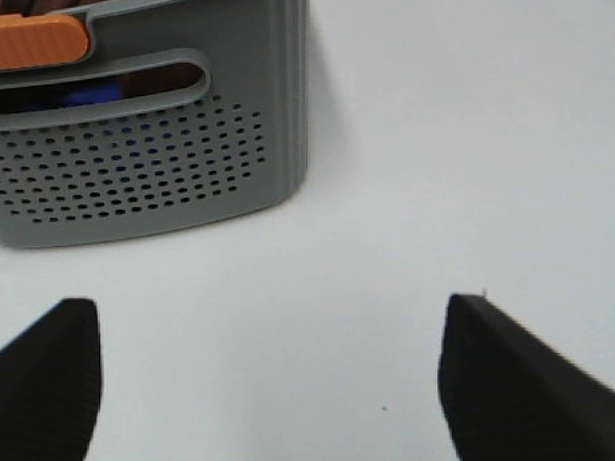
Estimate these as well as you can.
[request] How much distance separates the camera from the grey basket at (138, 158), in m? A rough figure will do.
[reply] 0.37 m
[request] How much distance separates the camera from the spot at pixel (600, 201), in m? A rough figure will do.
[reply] 0.45 m
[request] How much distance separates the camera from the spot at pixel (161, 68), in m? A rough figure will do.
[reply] 0.35 m
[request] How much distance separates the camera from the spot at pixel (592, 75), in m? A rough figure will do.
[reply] 0.52 m
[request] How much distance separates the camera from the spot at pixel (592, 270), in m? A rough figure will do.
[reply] 0.42 m
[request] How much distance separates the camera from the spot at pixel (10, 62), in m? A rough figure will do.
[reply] 0.29 m
